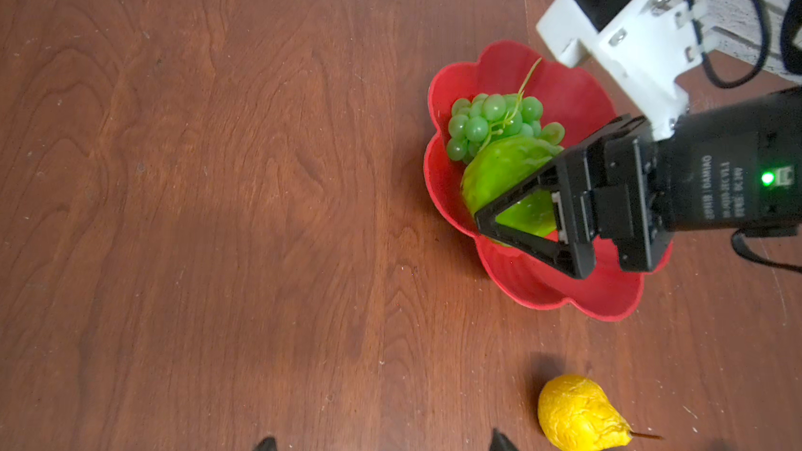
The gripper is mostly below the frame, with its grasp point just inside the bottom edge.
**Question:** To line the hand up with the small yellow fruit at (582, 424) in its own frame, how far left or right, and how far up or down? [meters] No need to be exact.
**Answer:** 0.14 meters to the right, 0.11 meters down.

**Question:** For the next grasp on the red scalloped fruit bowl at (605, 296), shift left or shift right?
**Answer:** Right.

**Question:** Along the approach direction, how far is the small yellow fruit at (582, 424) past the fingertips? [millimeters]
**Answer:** About 94 millimeters.

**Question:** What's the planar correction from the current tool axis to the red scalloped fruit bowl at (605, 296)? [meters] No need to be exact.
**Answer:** 0.18 meters to the right, 0.05 meters down.

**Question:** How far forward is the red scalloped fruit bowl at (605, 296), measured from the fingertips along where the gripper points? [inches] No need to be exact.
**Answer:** About 6 inches.

